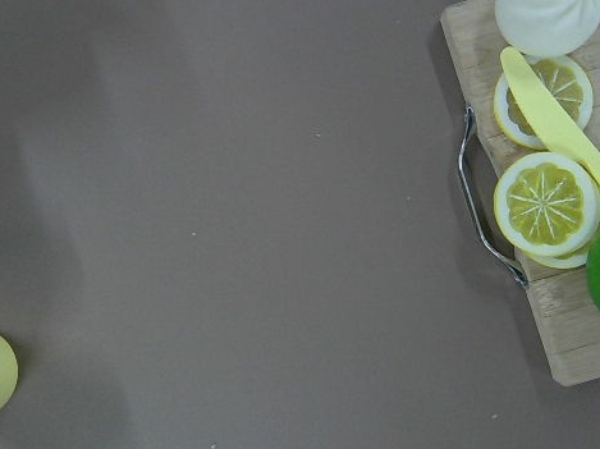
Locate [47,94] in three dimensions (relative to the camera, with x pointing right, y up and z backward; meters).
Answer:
(-0.167, 0.087, -0.392)

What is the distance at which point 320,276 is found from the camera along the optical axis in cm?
38.0

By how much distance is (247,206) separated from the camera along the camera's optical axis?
0.384 metres

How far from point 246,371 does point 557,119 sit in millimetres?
245

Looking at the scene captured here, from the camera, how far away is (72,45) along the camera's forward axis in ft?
1.286

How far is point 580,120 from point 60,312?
1.136ft

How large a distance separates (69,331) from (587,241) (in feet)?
1.062

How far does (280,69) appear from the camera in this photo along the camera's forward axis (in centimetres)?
38.4

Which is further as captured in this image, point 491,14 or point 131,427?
point 131,427

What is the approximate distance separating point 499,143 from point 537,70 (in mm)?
49

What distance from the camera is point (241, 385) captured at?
1.252 ft

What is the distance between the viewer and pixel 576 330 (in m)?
0.356

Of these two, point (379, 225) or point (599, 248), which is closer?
point (599, 248)

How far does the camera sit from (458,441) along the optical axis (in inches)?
14.69

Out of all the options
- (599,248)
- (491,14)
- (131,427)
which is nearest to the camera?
(599,248)

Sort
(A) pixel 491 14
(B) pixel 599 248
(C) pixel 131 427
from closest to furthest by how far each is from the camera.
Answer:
(B) pixel 599 248 → (A) pixel 491 14 → (C) pixel 131 427

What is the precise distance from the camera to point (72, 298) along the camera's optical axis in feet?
1.276

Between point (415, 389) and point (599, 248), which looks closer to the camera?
point (599, 248)

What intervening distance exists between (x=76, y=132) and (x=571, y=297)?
0.328 metres

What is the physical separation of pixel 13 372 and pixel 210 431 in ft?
0.428

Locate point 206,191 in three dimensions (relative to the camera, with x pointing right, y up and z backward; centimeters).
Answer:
(-6.1, 2.2, -38.5)

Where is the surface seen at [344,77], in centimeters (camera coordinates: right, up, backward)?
(2.9, 9.5, -38.2)

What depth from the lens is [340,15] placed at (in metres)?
0.382
